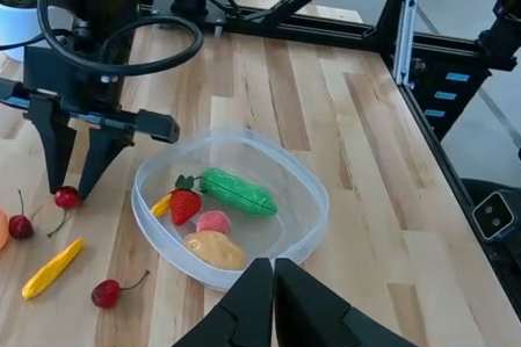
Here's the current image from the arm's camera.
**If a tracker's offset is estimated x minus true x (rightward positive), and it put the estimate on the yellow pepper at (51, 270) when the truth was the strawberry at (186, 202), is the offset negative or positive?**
Negative

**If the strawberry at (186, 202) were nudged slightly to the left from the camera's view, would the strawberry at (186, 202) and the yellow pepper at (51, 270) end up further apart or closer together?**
Closer together

